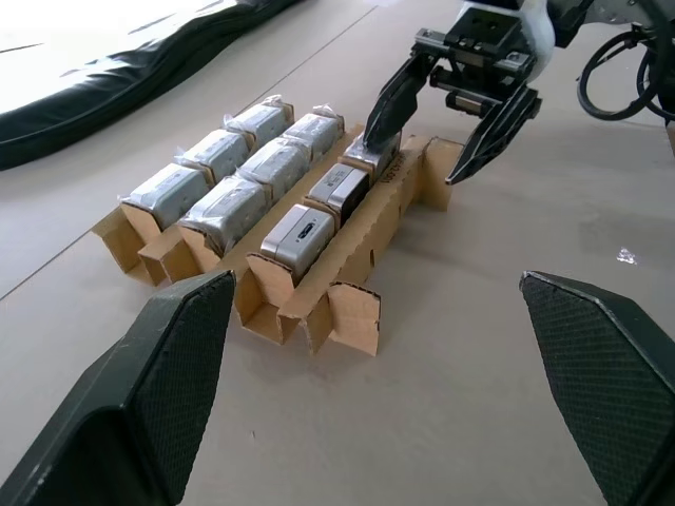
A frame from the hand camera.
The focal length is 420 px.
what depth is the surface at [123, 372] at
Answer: Approximately 6.1 cm
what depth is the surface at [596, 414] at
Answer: Approximately 7.4 cm
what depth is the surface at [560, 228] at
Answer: Approximately 27.0 cm
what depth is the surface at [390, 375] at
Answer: Approximately 19.8 cm
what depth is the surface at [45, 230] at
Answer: Approximately 27.5 cm
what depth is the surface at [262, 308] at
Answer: Approximately 21.6 cm
